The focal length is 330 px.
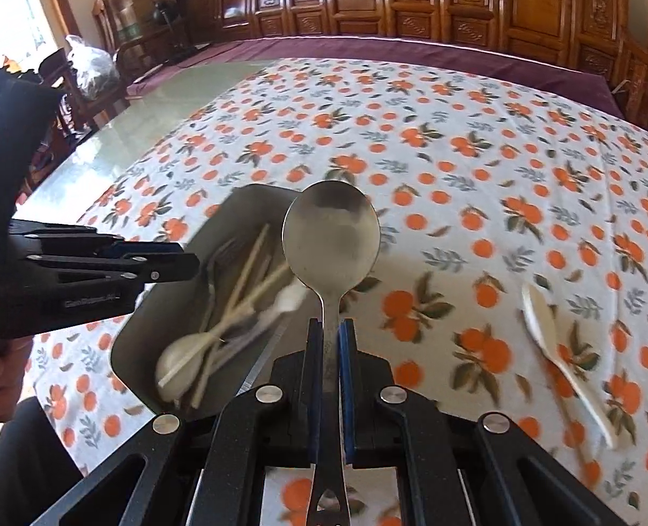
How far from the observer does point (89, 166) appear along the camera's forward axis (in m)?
0.550

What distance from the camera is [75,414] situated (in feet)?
0.764

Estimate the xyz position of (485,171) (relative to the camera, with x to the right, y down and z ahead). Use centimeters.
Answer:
(18.6, -10.4, 33.8)

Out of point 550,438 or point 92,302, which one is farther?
point 550,438

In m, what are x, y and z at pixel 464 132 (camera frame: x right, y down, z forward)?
(0.189, -0.175, 0.390)

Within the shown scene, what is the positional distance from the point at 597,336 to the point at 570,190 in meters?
0.185

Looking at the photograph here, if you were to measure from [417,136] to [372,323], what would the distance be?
26.8 cm

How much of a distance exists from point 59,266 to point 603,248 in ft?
1.407

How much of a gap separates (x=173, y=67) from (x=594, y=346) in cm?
176.7

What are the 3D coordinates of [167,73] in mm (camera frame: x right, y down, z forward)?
(-738, -876, 1229)

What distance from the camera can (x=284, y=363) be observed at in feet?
0.320

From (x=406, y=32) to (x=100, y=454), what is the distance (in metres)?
1.425

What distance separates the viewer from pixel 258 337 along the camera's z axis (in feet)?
0.840

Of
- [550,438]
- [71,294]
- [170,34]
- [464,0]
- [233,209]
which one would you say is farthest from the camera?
[170,34]

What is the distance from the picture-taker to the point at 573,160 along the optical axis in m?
0.329

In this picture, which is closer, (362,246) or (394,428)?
(394,428)

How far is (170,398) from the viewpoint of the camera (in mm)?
214

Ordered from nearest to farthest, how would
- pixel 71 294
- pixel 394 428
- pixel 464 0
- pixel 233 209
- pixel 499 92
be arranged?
pixel 394 428 → pixel 71 294 → pixel 233 209 → pixel 499 92 → pixel 464 0

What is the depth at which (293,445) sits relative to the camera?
6.8 centimetres

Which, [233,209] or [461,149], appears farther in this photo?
[461,149]

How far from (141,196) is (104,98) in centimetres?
150.9

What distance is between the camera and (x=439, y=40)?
0.971m

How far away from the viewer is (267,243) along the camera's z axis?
319 millimetres
